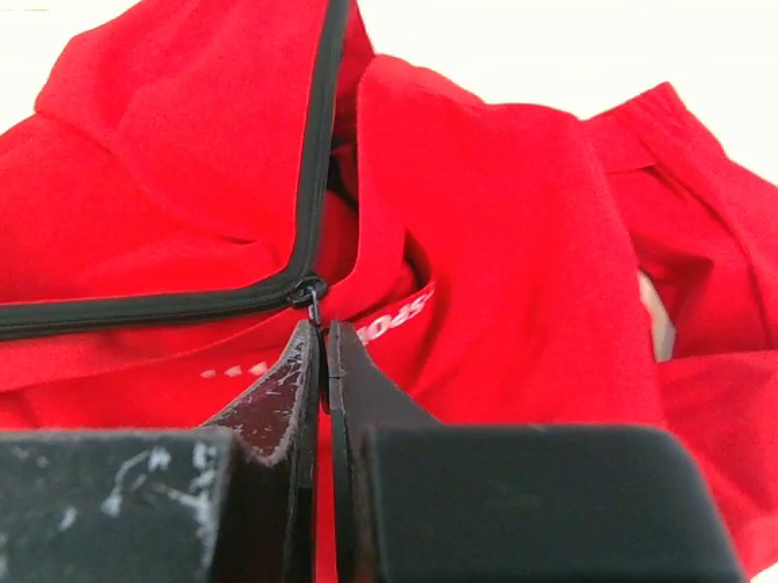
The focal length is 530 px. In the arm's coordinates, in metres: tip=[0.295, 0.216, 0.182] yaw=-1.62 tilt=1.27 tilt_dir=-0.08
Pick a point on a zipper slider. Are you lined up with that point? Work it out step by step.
Zipper slider: pixel (308, 292)
Spot straight below the gripper: (297, 411)
Error right in the picture: about -0.006 m (measured parallel to the ground, though from here the point appears right of the landing spot)
Error up in the picture: about 0.009 m
Picture right, in the arm's axes = (cos(yaw), sin(yaw)) = (cos(-1.62), sin(-1.62)) = (-0.049, -0.999)
Picture up, in the arm's axes = (-sin(yaw), cos(yaw)) = (0.999, -0.049)
Move = error right * picture right + error up * picture up = -0.006 * (-0.049, -0.999) + 0.009 * (0.999, -0.049) = (0.009, 0.006) m
Target = tip + move = (0.295, 0.216) + (0.009, 0.006) = (0.304, 0.222) m
Distance to move = sqrt(0.009^2 + 0.006^2) = 0.011 m
Lined up (within 0.02 m)? 0.011 < 0.02, so yes
